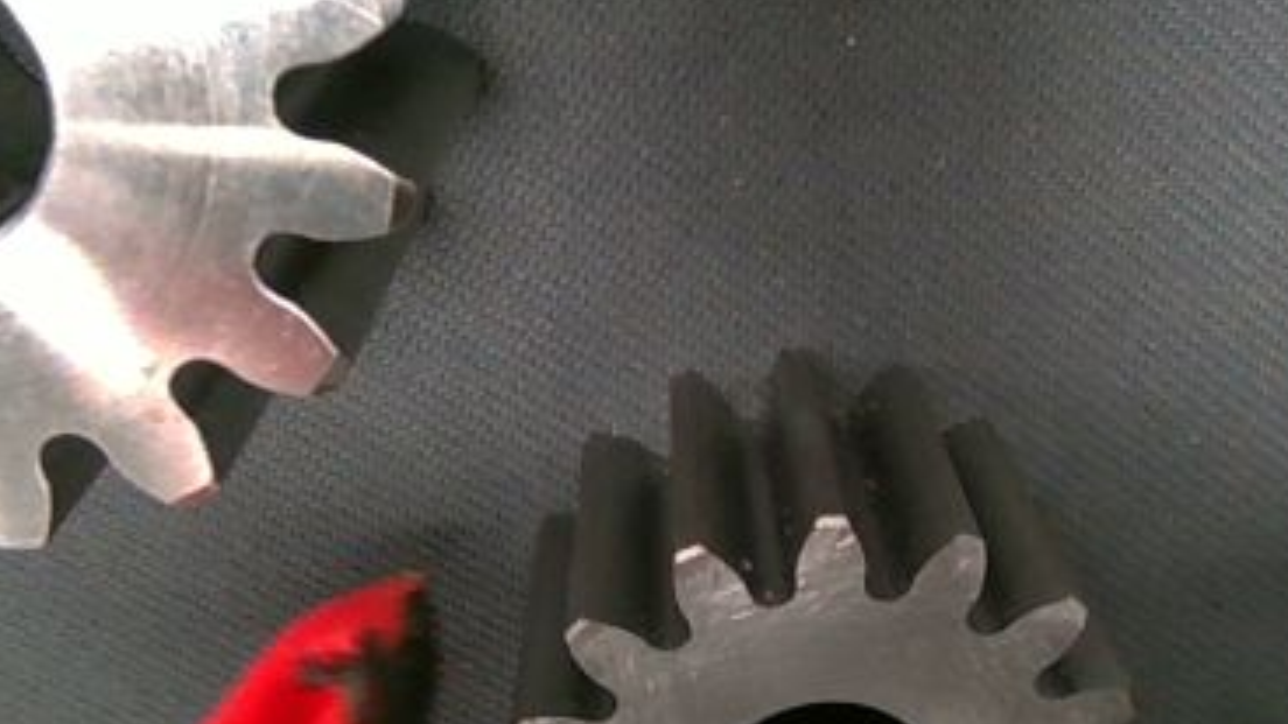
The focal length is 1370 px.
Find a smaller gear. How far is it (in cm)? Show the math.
Pixel: (806, 634)
Edges: (523, 668), (1127, 712)
Span in pixels = sqrt((1127 - 523)^2 + (712 - 668)^2) = 606 px
Physical span: about 4.0 cm
Distance = focal length * physical span / span in pixels = 1370 * 4.0 / 606 = 9.0 cm
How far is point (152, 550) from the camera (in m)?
0.109
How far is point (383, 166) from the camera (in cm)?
6.7
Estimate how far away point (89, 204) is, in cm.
6.7
